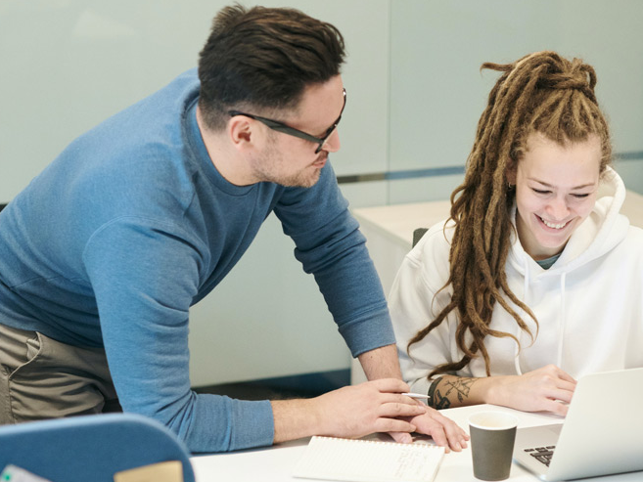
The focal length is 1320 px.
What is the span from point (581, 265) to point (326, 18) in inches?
61.0

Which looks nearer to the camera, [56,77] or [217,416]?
[217,416]

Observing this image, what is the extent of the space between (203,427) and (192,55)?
1.81m

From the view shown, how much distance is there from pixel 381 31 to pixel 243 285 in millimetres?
779

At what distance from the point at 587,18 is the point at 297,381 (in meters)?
1.31

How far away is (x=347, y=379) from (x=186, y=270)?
2165mm

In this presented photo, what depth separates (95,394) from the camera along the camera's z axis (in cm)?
209

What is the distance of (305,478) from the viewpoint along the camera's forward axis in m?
1.69

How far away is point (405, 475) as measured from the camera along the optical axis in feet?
5.53

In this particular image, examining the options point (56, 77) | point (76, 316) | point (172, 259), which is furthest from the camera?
point (56, 77)

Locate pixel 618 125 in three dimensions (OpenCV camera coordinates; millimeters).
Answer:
(854, -333, 3766)

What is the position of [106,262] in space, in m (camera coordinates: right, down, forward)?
(-0.27, 0.03, 1.68)

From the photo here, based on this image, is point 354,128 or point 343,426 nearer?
point 343,426

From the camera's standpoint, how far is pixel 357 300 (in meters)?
2.11

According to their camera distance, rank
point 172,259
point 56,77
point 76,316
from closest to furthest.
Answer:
point 172,259, point 76,316, point 56,77

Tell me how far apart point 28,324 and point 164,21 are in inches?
58.1

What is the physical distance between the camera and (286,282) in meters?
3.66

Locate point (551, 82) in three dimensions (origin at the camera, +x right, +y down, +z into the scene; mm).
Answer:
(360, -248, 2053)

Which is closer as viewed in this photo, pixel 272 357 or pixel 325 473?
pixel 325 473

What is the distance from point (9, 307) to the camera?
6.71ft

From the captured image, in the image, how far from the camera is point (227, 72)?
5.60 ft

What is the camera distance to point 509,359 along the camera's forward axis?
214 cm

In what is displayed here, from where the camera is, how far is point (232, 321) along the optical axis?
11.9 ft
